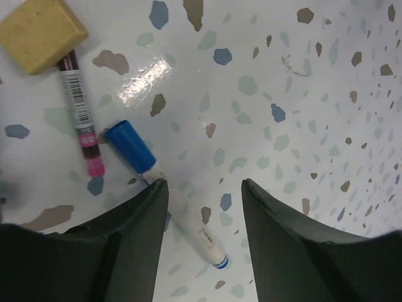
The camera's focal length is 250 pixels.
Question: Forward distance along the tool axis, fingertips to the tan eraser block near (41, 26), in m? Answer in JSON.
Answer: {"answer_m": 0.027}

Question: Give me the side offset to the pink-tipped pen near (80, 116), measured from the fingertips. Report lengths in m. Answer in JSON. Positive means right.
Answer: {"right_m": -0.065}

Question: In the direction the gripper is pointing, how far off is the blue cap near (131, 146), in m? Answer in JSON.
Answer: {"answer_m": 0.014}

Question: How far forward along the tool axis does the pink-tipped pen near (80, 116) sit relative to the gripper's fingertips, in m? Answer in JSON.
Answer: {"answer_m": 0.017}

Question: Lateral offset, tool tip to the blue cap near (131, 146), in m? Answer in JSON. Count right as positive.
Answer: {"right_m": -0.042}

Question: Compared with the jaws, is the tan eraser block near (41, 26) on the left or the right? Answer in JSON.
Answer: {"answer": "left"}

